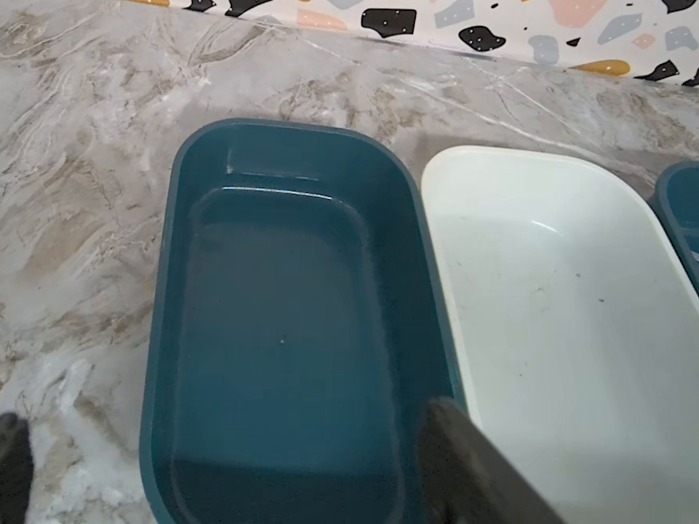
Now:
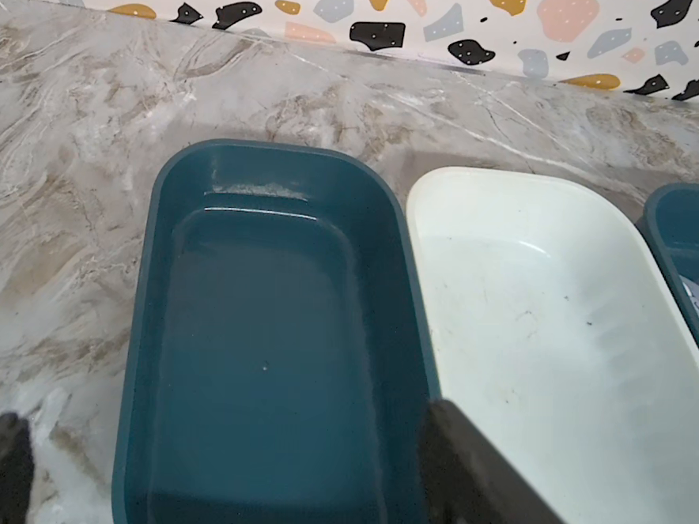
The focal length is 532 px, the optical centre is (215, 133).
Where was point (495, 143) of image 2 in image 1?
[506, 127]
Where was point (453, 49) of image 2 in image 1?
[463, 35]
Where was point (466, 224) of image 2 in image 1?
[478, 204]
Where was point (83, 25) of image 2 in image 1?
[98, 12]
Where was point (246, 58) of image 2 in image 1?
[259, 43]
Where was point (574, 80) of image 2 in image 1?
[584, 66]
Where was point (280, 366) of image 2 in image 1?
[297, 339]
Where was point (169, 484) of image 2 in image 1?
[192, 452]
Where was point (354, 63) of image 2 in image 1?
[366, 49]
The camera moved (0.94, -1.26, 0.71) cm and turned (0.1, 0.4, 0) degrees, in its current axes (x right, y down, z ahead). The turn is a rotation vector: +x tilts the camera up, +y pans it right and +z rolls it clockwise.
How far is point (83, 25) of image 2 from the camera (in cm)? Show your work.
In image 1: (98, 12)
Lens distortion: small, but non-square pixels can throw off triangulation
Depth ~ 51.8 cm
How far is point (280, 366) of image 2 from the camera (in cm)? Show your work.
In image 1: (297, 339)
Lens distortion: small, but non-square pixels can throw off triangulation
Depth ~ 33.9 cm
